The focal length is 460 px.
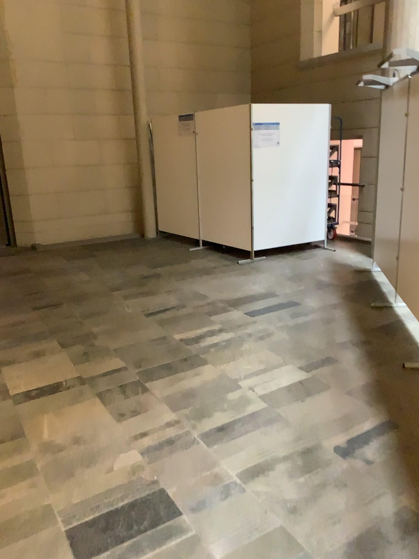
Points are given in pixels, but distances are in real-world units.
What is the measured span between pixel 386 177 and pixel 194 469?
134 inches

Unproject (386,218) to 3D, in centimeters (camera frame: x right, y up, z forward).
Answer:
(173, 58, 456)

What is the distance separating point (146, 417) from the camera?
2646mm

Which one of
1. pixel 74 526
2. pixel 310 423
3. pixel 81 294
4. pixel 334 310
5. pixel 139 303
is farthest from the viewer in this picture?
pixel 81 294

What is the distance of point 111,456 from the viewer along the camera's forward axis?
2.32 meters

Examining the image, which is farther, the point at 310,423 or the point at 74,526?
the point at 310,423

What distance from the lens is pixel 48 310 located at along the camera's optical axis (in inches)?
176

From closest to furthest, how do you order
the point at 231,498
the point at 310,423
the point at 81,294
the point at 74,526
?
the point at 74,526
the point at 231,498
the point at 310,423
the point at 81,294

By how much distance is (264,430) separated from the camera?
8.14 ft

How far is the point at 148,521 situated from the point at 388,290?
3394 mm

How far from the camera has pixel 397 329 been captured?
12.3 feet

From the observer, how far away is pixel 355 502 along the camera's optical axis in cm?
197

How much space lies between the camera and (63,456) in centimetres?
234

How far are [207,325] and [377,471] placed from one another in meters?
2.07

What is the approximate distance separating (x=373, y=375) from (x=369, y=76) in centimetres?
253

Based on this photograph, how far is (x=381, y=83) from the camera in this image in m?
3.77

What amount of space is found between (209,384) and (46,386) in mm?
1070

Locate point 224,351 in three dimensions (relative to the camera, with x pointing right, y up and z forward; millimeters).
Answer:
(108, -551, 3473)

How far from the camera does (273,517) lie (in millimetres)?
1907

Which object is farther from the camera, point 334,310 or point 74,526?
point 334,310

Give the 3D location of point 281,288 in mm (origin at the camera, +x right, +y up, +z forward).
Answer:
(743, -108, 4848)

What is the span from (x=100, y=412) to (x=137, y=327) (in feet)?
4.41
